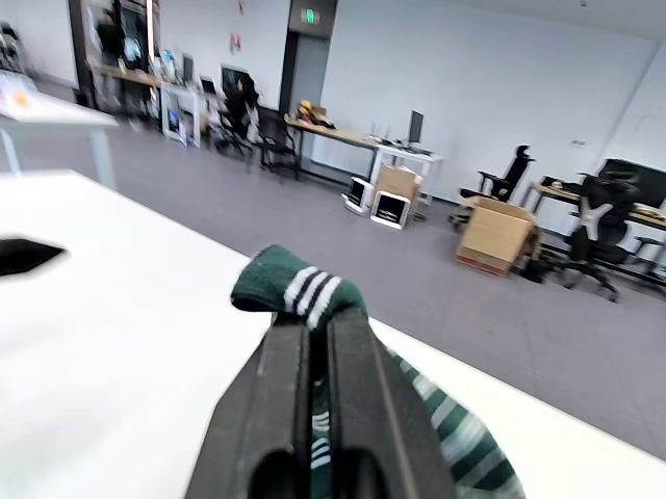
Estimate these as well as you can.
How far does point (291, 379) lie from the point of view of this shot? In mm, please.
64
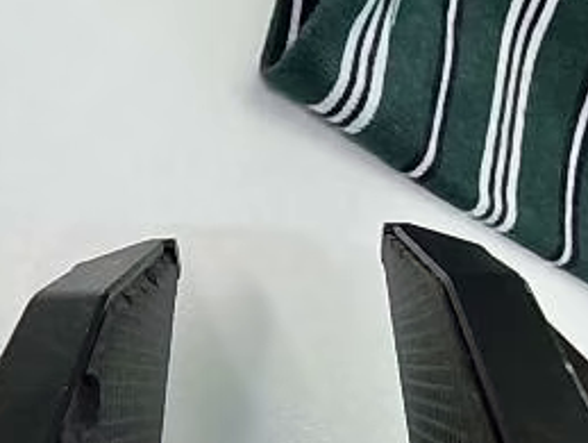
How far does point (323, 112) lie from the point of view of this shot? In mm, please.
152
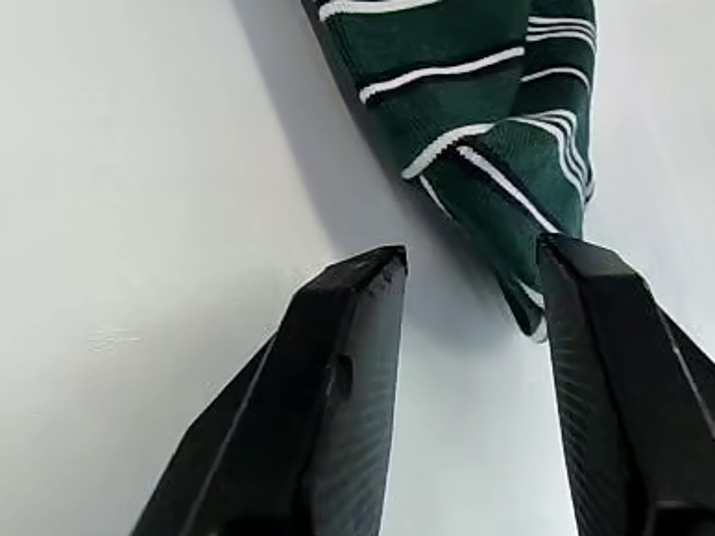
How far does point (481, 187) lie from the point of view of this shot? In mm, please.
135
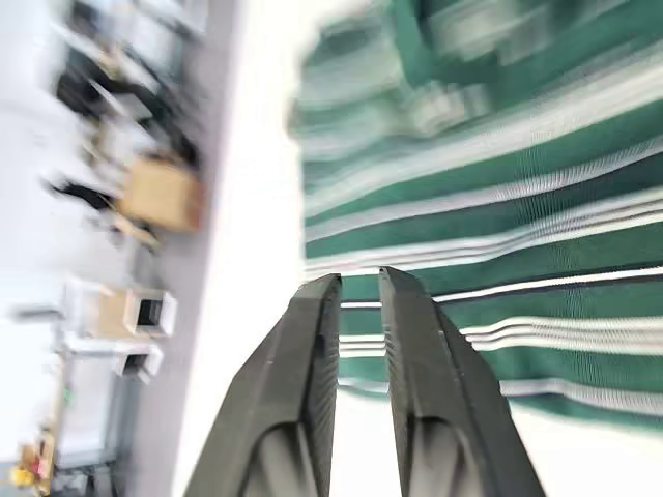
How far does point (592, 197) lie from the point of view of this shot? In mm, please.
134
